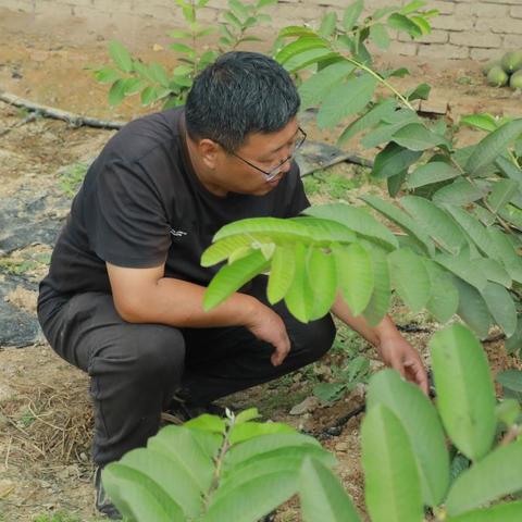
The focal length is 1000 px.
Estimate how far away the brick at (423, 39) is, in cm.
651.6
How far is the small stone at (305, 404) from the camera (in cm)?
318.0
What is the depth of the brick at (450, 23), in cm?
644.9
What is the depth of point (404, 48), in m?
6.57
